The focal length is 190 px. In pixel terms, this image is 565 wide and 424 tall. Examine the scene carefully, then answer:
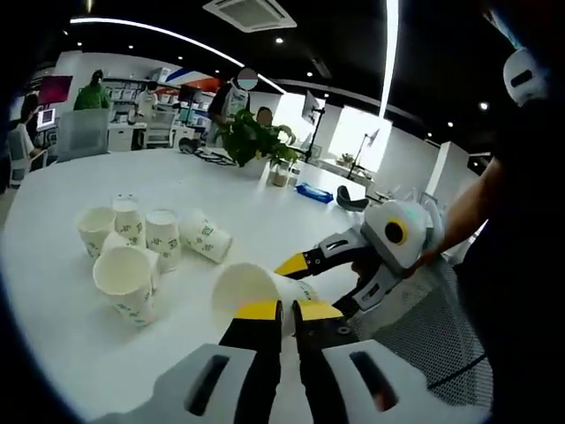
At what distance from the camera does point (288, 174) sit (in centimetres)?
88.0

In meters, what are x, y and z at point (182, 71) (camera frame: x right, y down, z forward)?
(-3.150, -4.189, 3.767)

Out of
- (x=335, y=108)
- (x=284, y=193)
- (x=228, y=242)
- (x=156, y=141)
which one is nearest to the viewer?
(x=228, y=242)

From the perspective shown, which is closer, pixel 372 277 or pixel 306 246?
pixel 372 277

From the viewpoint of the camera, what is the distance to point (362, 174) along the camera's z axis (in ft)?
11.18

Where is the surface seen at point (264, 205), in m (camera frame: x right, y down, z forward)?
(-0.074, -0.019, 0.609)

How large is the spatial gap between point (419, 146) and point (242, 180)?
582.0 cm

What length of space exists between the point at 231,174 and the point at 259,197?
0.26m

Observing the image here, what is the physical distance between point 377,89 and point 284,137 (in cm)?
460.0

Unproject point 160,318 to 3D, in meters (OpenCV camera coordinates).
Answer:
(-0.165, 0.139, 0.171)

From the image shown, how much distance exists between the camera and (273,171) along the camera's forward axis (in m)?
0.89

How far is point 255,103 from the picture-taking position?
19.775 ft

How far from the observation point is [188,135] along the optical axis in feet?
8.85

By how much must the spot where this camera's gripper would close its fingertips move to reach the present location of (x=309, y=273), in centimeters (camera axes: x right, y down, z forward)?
(2.7, 1.6, 6.8)

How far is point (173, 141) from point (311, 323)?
3294 millimetres

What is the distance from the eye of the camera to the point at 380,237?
18.2 centimetres

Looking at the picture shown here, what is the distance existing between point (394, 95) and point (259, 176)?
4696mm

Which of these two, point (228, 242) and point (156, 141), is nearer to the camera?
point (228, 242)

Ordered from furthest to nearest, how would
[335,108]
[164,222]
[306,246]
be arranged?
[335,108] > [306,246] > [164,222]

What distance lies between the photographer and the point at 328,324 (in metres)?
0.07

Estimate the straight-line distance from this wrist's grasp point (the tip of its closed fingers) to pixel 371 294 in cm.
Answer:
11.3

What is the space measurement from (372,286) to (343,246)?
5.8cm

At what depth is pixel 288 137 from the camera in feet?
2.61

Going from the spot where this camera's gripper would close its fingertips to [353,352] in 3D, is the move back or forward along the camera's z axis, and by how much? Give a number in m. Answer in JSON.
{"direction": "back", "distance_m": 0.075}

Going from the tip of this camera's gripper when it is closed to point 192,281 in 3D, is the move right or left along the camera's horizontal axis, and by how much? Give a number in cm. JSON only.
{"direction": "left", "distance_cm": 14.6}

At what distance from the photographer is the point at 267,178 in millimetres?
907

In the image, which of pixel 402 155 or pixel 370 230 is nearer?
pixel 370 230
